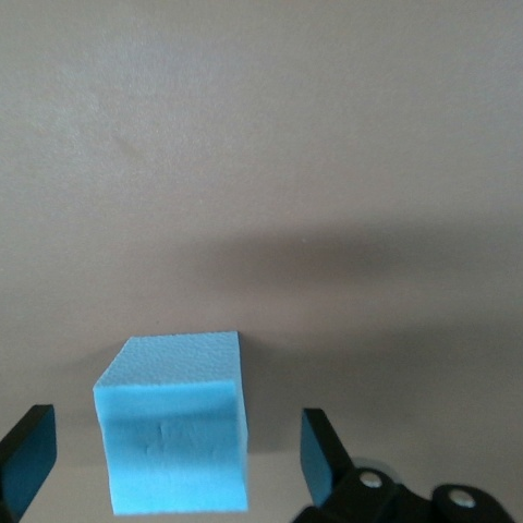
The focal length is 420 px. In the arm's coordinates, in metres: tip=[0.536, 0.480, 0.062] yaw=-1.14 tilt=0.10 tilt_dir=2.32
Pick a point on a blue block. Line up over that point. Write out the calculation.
Blue block: at (169, 394)
Where the gripper would land: (182, 416)
Gap right in the image ~ -0.004 m
Gap up in the image ~ 0.010 m
Image right, in the arm's axes = (cos(yaw), sin(yaw)) = (cos(-1.14), sin(-1.14)) = (0.418, -0.909)
Image up, in the arm's axes = (-sin(yaw), cos(yaw)) = (0.909, 0.418)
Move = gap right * image right + gap up * image up = -0.004 * (0.418, -0.909) + 0.010 * (0.909, 0.418) = (0.007, 0.008) m
Goal = tip + move = (0.536, 0.480) + (0.007, 0.008) = (0.543, 0.488) m
Length of the move = sqrt(0.007**2 + 0.008**2) = 0.011 m
Lined up before moving (within 0.02 m)? 0.011 < 0.02, so yes
